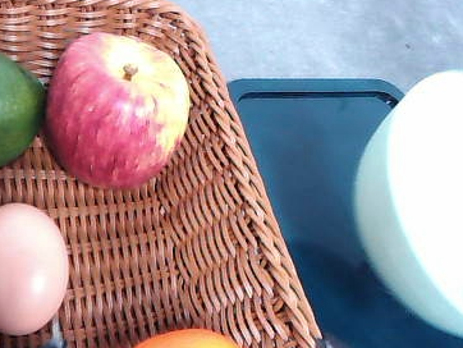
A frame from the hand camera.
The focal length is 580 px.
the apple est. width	0.066 metres
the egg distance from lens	0.245 metres
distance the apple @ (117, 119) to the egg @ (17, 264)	0.079 metres
